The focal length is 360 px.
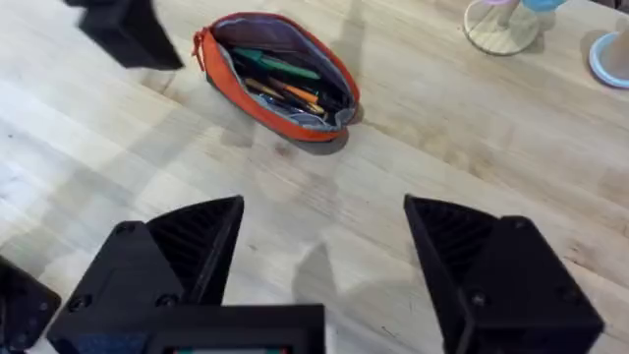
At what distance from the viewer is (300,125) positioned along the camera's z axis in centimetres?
40.9

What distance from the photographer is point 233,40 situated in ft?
1.523

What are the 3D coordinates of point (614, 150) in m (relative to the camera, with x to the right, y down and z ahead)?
(0.372, -0.027, 0.451)

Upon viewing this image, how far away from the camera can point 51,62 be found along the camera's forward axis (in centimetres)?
54.4

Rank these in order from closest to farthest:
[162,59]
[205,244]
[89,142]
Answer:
[205,244] → [162,59] → [89,142]

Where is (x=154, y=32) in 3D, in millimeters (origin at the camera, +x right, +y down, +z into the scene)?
(-126, -107, 274)

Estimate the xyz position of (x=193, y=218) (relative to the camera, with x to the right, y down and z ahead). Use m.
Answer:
(-0.055, 0.020, 0.156)

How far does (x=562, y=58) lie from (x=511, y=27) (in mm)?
81

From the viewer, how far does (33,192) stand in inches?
19.35

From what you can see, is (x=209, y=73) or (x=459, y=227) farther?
(x=209, y=73)

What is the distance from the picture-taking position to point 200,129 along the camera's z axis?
1.637ft

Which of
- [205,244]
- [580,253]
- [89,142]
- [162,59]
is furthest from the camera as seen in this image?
[89,142]

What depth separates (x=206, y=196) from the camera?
1.551 feet

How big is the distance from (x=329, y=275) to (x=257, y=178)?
0.156m

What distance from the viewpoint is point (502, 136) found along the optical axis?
466mm

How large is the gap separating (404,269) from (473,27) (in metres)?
0.347

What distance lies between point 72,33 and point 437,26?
1.818 ft

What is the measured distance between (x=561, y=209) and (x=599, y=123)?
0.425 feet

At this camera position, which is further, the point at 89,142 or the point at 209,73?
the point at 89,142

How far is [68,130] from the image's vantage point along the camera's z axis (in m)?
0.512

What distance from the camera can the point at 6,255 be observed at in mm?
471

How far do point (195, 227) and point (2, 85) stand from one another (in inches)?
23.45

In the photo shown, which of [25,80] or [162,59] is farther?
[25,80]
